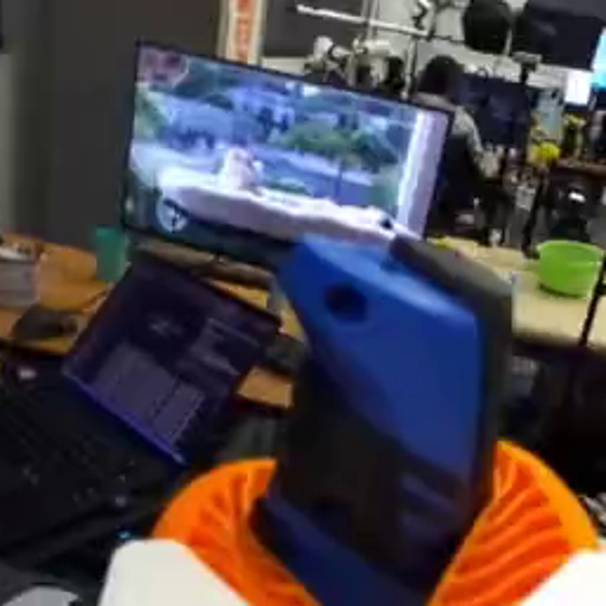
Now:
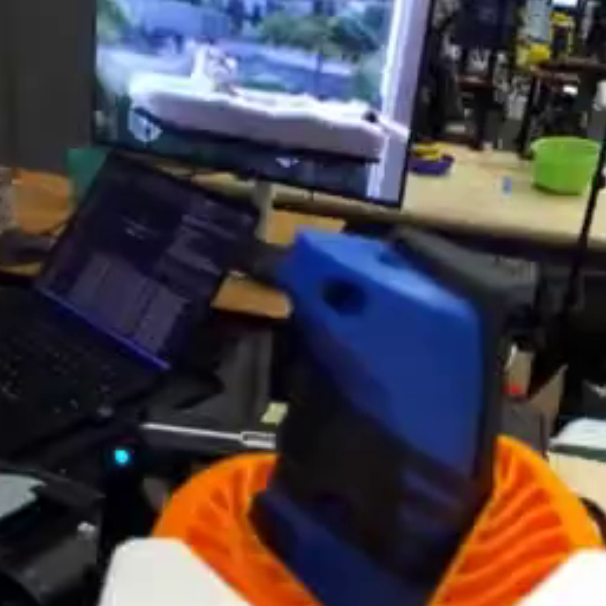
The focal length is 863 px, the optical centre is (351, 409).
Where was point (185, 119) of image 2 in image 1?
[210, 212]
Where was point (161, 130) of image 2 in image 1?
[187, 221]
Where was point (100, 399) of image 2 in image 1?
[116, 488]
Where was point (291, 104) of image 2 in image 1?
[312, 207]
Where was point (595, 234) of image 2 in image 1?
[595, 337]
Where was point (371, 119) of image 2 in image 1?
[386, 225]
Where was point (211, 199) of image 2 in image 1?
[235, 304]
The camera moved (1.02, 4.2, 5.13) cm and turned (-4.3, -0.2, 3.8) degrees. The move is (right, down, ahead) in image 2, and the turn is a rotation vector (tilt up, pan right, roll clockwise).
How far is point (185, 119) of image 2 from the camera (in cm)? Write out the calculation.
Same point in image 1: (210, 212)
Lens distortion: small
Without the rotation = (210, 212) rotated by (4.3, 0.2, -3.8) degrees = (195, 153)
Disparity in y = 153 − 119 = 34 px
Pixels from centre = 153 − 409 = -256 px
Depth = (focal length × move down − pixels from centre × move ahead) / disparity = (863 × 4.2 − (-256) × 5.13) / 34 = (3624.6 − (-1313.28)) / 34 = 4937.88 / 34 = 145.2 cm
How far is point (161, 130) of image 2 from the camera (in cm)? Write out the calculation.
Same point in image 1: (187, 221)
Lens distortion: small
Without the rotation = (187, 221) rotated by (4.3, 0.2, -3.8) degrees = (173, 164)
Disparity in y = 164 − 130 = 34 px
Pixels from centre = 164 − 409 = -245 px
Depth = (focal length × move down − pixels from centre × move ahead) / disparity = (863 × 4.2 − (-245) × 5.13) / 34 = (3624.6 − (-1256.85)) / 34 = 4881.45 / 34 = 143.6 cm
